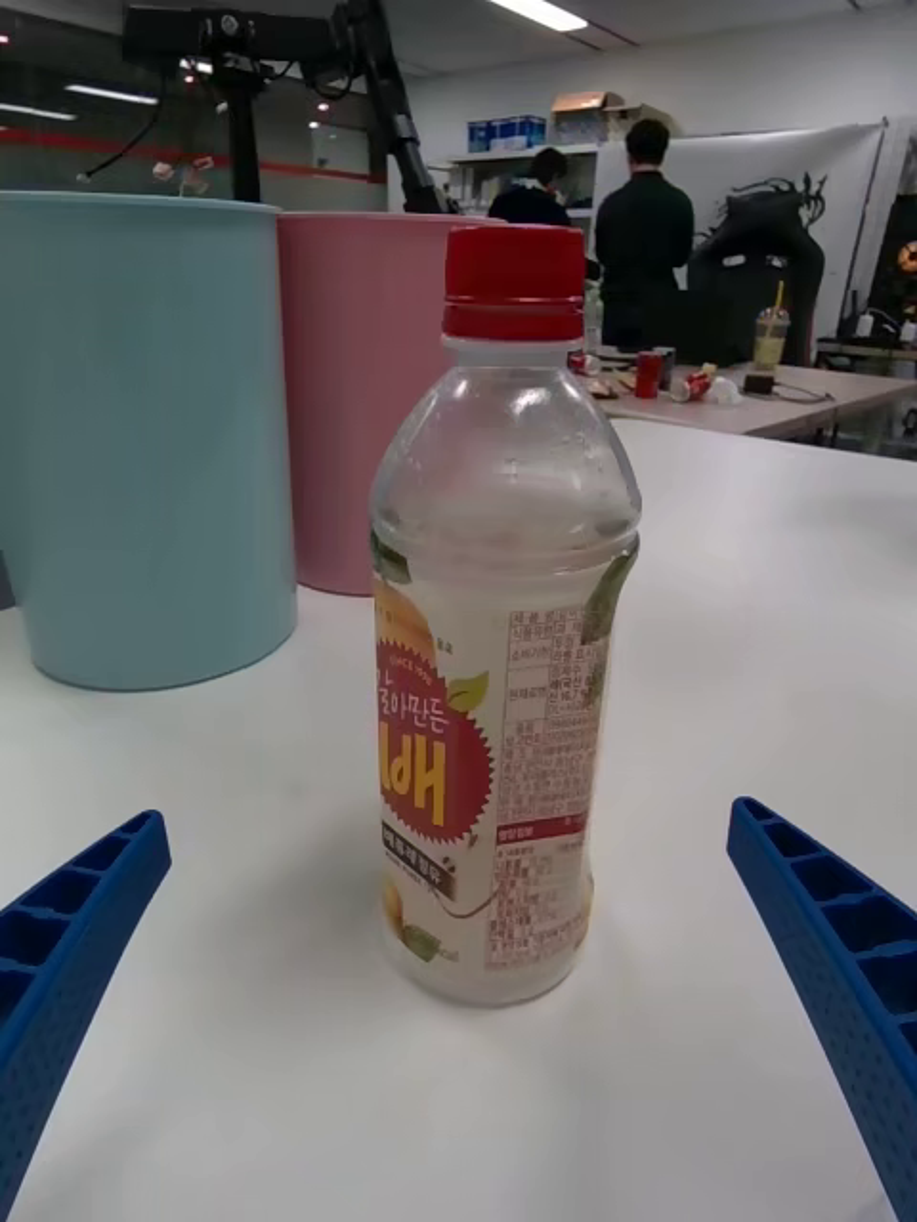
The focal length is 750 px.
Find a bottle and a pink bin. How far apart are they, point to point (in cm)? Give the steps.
Bottle: at (505, 537), depth ≈ 16.1 cm
Pink bin: at (362, 316), depth ≈ 40.6 cm
Gap across the image ≈ 15.8 cm
Depth gap = 40.6 - 16.1 = 24.5 cm
Total distance = √(gap across the image² + depth gap²) = √(15.8² + 24.5²) = 29.2 cm
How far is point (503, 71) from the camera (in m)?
6.92
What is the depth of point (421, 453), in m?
0.17
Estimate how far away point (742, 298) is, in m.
2.97
